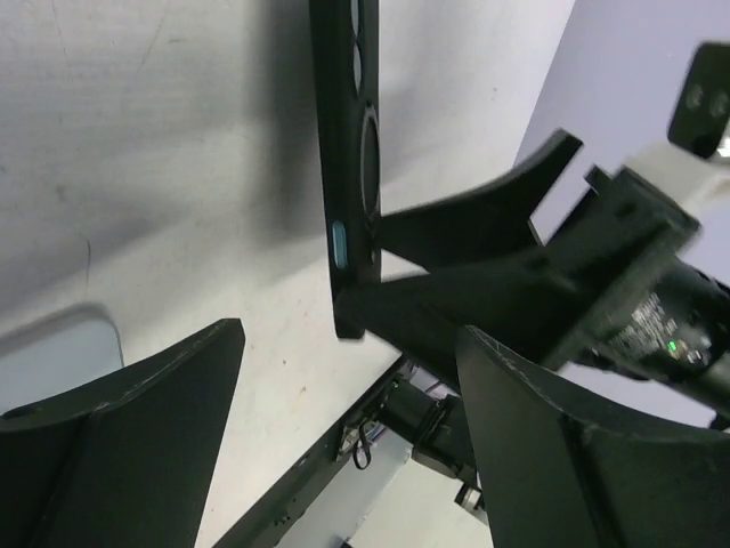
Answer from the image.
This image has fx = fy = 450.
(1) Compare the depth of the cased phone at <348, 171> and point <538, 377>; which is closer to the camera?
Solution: Point <538, 377>, by the look of it.
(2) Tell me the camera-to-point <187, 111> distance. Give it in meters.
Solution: About 0.156 meters from the camera.
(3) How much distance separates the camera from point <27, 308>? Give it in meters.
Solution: Approximately 0.140 meters.
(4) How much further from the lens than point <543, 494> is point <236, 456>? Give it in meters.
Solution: By about 0.234 meters.
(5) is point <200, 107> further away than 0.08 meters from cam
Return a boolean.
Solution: True
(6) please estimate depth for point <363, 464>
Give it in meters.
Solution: Roughly 0.563 meters from the viewpoint.
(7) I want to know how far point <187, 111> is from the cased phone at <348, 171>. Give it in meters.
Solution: 0.060 meters or so.
